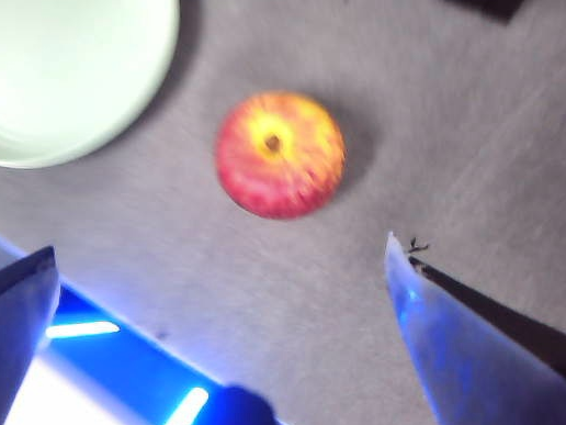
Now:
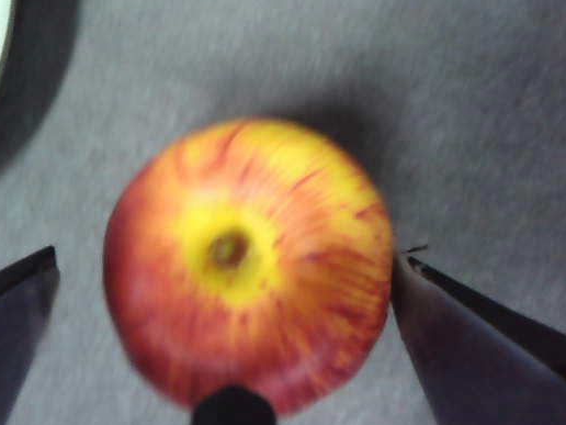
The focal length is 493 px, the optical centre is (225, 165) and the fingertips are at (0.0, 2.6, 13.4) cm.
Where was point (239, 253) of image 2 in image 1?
[276, 144]
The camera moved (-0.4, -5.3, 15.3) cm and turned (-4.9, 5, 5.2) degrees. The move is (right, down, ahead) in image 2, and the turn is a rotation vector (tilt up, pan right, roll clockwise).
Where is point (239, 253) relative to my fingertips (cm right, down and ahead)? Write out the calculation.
In image 1: (276, 144)
Lens distortion: small
Corrected for the turn = (276, 144) rotated by (4.9, -5, -5.2) degrees = (229, 99)
Parallax in y = 99 - 253 = -154 px
Pixels from centre = 99 - 165 = -66 px
Depth = (focal length · move down - pixels from centre · move ahead) / parallax = (493 · (-5.3) - (-66) · 15.3) / (-154) = (-2612.9 - (-1009.8)) / (-154) = -1603.1 / (-154) = 10.4 cm
Right of the camera = (x - centre x) · depth / focal length = (239 - 225) · 10.4 / 493 = 0.3 cm
Down from the camera = (y - centre y) · depth / focal length = (253 - 165) · 10.4 / 493 = 1.9 cm
Offset = (right, down, depth) - fingertips = (0.3, 1.9, 10.4) - (0.0, 2.6, 13.4) = (0.3, -0.7, -3.0) cm
Would the fingertips close on that exact spot? maybe
